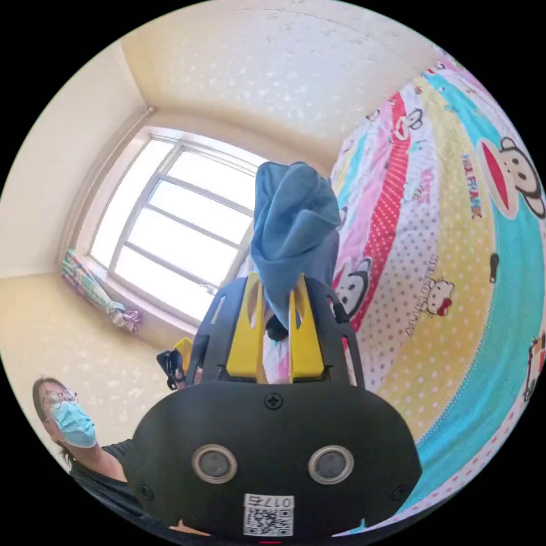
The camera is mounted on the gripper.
Along the optical axis, what's the offset from the spot at pixel (377, 168) to the spot at pixel (329, 154) (inches)?

27.3 inches

Along the optical axis, what's the offset from the spot at pixel (396, 294) to the spot at pixel (186, 307) (inches)?

45.7 inches

Along the optical axis, what's the offset from the spot at pixel (376, 243) to the spot at pixel (236, 171) (inches)?

42.6 inches

I'd like the distance from the camera to the spot at pixel (203, 211). Use inches.

54.0 inches

Distance between the spot at pixel (396, 294) and the spot at pixel (236, 171) please
Use inches.

69.0 inches

